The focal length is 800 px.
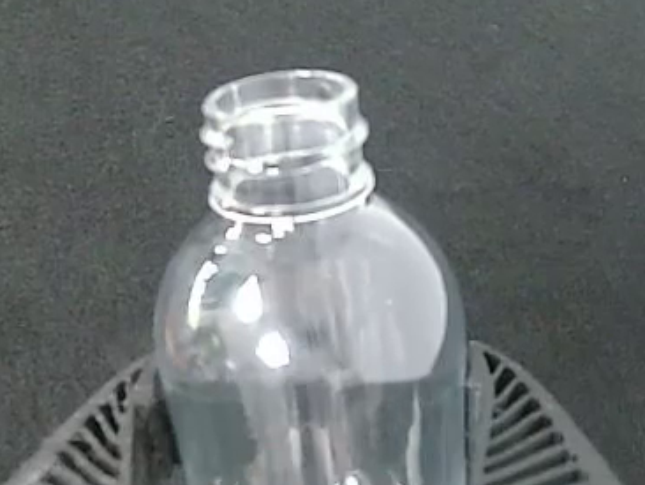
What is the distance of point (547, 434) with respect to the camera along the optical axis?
106mm

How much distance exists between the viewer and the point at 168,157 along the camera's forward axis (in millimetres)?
291

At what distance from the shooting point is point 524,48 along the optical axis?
304 millimetres

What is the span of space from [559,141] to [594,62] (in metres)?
0.038

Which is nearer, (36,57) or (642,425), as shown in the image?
(642,425)

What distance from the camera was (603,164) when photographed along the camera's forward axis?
0.278 m

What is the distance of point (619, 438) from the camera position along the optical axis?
9.23 inches

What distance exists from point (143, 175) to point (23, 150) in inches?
1.89

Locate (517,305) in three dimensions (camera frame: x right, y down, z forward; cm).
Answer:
(6.2, 2.0, 25.6)

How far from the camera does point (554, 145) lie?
11.14 inches

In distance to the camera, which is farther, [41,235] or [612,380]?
[41,235]

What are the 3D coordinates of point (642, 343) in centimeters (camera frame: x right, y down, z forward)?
(9.8, 3.1, 24.7)

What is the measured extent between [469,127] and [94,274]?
141 mm

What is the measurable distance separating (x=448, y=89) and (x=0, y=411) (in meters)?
0.190

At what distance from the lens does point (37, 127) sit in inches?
11.88

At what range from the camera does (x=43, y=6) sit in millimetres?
332

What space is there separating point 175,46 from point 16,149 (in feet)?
0.237

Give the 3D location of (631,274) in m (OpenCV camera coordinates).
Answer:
(0.099, 0.010, 0.258)

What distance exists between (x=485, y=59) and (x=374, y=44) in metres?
0.042

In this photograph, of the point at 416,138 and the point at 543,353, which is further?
the point at 416,138

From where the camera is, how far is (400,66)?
304 millimetres
